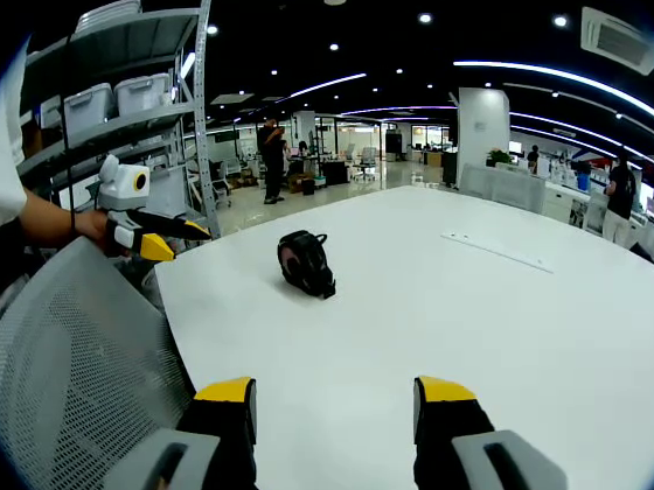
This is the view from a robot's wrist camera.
camera-to-point at (x=287, y=296) minus camera-to-point at (x=291, y=331)?
A. 7.2 cm
B. 11.6 cm
C. 29.5 cm
D. 18.5 cm
-> A
The point at (x=507, y=195) — depth?
A. 187.2 cm
B. 389.1 cm
C. 808.8 cm
D. 90.0 cm
-> D
What is the distance between the camera and the point at (x=404, y=273)?
A. 76.4 cm
B. 143.9 cm
C. 40.6 cm
-> C
Estimate the distance from the camera to the point at (x=327, y=313).
A. 32.4 cm
B. 49.8 cm
C. 21.0 cm
-> A
